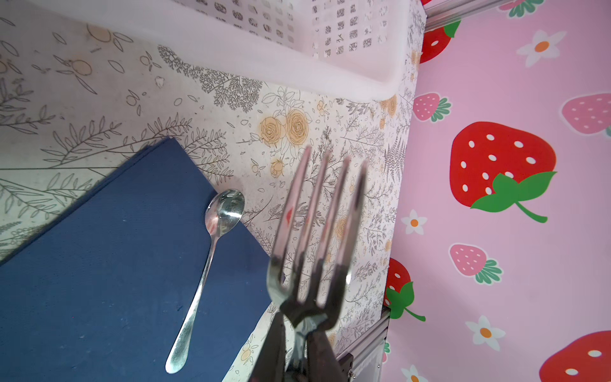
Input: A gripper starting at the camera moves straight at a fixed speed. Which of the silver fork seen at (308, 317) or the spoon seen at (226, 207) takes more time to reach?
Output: the spoon
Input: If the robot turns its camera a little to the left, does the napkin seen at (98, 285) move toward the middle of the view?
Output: yes
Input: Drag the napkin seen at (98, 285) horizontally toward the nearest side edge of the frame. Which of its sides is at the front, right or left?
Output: left
